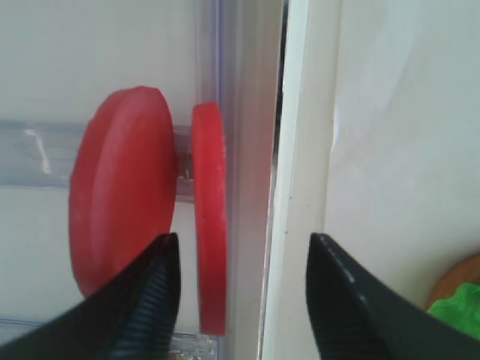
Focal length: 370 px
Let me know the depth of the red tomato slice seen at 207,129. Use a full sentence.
From where the picture was taken, the red tomato slice seen at 207,129 is about 10.7 centimeters away.

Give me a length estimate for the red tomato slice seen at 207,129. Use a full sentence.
Measured end to end, the red tomato slice seen at 207,129 is approximately 7.2 centimeters.

